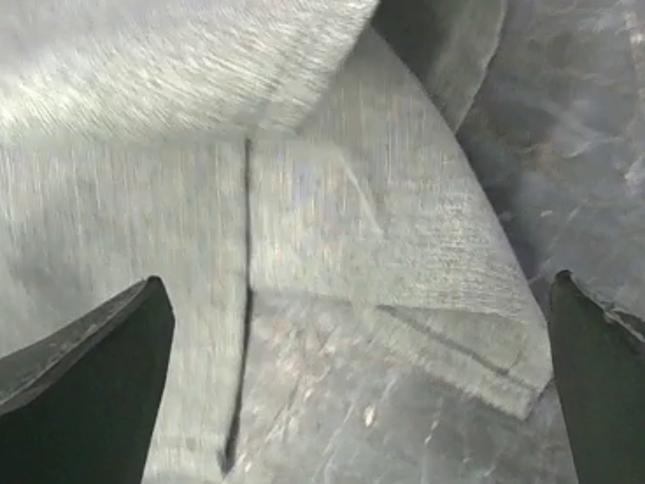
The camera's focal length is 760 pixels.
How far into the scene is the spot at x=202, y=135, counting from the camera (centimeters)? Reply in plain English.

The distance from the camera to the spot at x=202, y=135 is 18.0 centimeters.

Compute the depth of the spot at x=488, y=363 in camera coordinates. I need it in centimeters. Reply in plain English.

The estimated depth of the spot at x=488, y=363 from the camera is 22.5 centimeters.

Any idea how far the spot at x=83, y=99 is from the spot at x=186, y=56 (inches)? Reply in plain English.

The vector from the spot at x=83, y=99 to the spot at x=186, y=56 has a length of 1.0 inches.

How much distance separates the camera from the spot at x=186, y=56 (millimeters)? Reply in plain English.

From where the picture was taken, the spot at x=186, y=56 is about 170 millimeters away.

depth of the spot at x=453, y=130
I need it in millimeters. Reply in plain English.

Measured from the camera, the spot at x=453, y=130 is 238 millimeters away.

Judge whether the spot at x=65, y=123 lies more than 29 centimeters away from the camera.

no

